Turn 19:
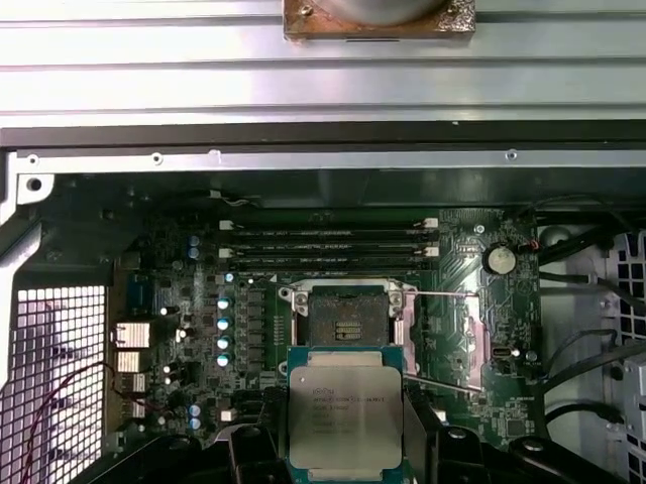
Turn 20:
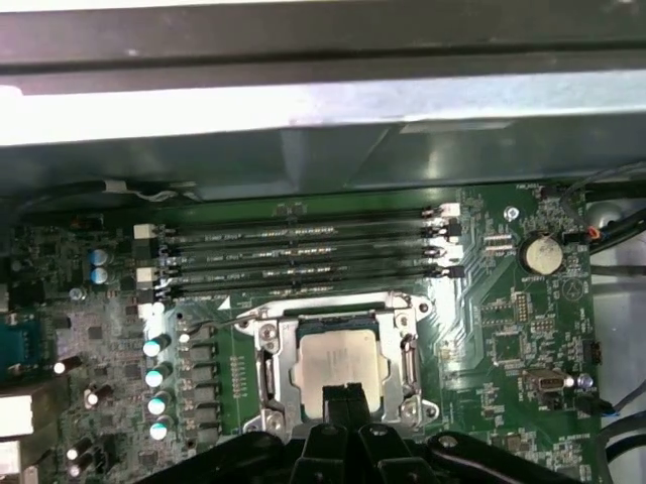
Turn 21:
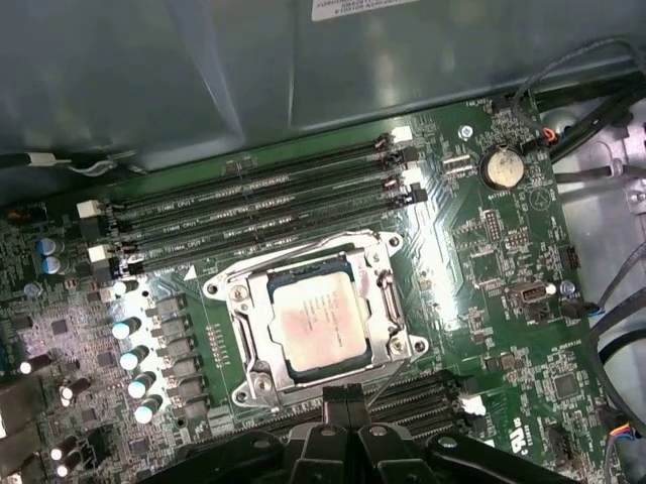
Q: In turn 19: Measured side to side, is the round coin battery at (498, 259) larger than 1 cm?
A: Yes.
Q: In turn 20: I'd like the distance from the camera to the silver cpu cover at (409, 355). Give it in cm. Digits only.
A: 20.6
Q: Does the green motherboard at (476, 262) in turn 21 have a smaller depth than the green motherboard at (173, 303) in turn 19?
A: Yes.
